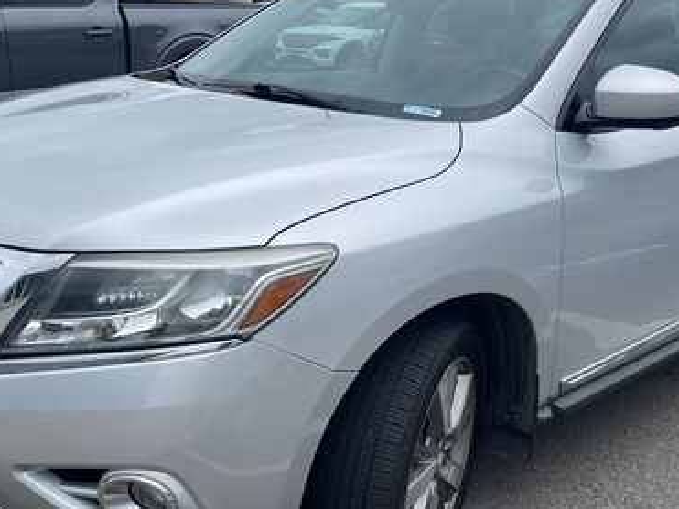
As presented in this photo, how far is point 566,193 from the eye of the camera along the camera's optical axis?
2.91 m

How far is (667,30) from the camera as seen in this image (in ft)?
11.7

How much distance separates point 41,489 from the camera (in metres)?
2.20

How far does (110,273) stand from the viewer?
217cm

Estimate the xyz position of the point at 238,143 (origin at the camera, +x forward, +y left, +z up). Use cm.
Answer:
(268, 26, 29)

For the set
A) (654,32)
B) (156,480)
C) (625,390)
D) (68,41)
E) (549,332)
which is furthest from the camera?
(68,41)

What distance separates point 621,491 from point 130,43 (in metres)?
5.74

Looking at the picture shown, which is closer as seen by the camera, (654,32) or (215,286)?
(215,286)

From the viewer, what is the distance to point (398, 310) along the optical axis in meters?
2.38

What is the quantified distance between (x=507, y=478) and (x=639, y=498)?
17.4 inches

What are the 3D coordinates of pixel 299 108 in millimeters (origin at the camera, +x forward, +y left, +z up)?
(3086, 120, 438)

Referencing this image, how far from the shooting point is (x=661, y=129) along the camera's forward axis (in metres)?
3.13

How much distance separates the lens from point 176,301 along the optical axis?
2.15 meters

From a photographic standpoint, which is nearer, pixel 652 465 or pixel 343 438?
pixel 343 438

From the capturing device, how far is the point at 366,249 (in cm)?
231

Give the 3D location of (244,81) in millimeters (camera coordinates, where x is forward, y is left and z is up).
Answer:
(3517, 325, 591)

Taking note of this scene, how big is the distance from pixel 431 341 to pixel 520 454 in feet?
2.23

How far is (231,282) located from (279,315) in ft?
0.40

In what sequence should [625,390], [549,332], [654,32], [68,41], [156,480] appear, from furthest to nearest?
[68,41] > [625,390] > [654,32] > [549,332] > [156,480]

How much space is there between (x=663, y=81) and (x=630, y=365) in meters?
1.01

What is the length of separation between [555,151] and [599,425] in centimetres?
141

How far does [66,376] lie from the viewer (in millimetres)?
2121

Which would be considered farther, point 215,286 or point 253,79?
point 253,79
